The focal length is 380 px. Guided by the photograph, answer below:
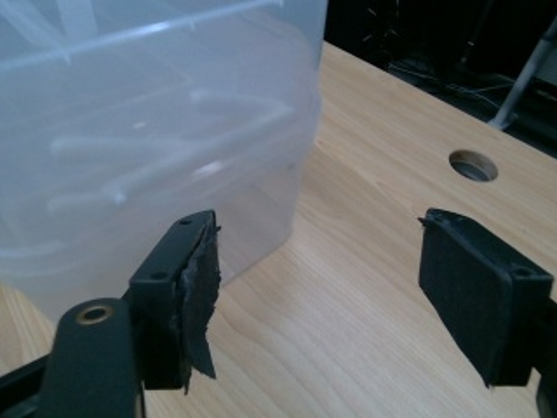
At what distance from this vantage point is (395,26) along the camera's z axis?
1.764 metres

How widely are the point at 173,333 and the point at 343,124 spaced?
14.39 inches

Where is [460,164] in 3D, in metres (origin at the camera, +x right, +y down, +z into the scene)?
(0.187, -0.046, 0.382)

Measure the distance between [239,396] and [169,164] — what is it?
0.456 feet

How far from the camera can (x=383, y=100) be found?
1.462 feet

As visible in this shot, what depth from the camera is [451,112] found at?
437 millimetres

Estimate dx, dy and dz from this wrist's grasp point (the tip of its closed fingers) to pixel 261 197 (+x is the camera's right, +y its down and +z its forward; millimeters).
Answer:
(-22, -14, 125)

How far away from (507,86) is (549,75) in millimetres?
396

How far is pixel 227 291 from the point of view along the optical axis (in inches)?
10.28

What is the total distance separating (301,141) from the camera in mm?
221

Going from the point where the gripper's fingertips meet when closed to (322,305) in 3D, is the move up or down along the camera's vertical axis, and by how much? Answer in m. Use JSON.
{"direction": "down", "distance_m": 0.060}

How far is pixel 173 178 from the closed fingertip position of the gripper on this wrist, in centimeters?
8.6

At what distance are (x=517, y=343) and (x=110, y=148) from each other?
14.3 cm

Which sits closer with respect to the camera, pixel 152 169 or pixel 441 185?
pixel 152 169

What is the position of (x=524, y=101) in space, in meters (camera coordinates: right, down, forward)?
(1.135, -0.493, 1.701)

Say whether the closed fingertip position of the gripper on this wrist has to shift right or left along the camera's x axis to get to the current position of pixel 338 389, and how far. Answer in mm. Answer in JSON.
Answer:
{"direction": "right", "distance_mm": 24}

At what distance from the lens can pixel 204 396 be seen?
21.6cm

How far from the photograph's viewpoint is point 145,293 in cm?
6.9

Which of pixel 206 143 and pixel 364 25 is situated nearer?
pixel 206 143

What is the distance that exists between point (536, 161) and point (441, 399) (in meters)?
0.289

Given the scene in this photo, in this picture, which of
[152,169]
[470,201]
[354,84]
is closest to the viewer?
[152,169]

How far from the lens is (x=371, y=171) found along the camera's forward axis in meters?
0.356

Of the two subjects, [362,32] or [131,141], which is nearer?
[131,141]

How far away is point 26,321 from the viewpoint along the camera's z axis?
0.239m

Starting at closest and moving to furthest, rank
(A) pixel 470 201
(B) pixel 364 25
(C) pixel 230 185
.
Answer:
(C) pixel 230 185 → (A) pixel 470 201 → (B) pixel 364 25

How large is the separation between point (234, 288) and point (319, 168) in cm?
14.7

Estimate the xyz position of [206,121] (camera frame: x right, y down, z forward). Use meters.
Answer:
(-0.033, -0.040, 0.173)
